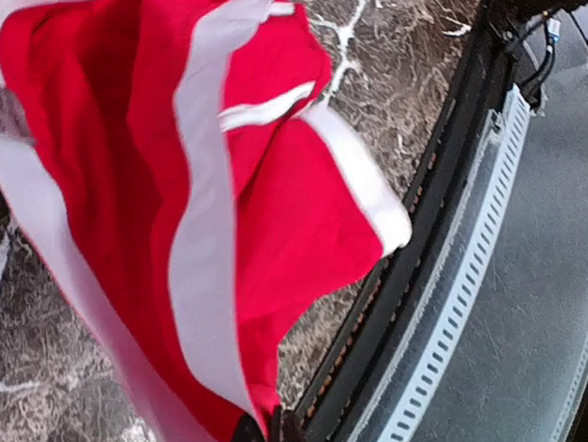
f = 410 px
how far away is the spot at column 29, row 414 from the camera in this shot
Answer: I'd estimate 18.0 centimeters.
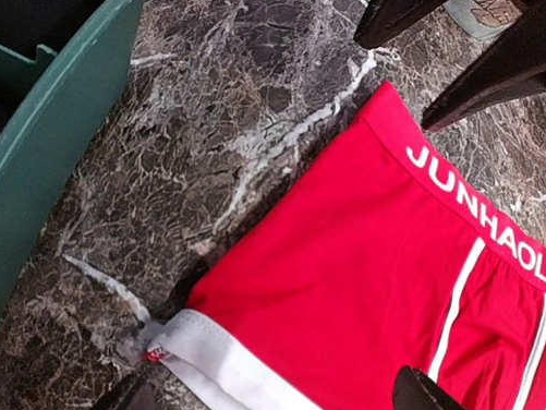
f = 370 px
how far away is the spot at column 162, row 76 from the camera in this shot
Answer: I'd estimate 16.5 centimeters.
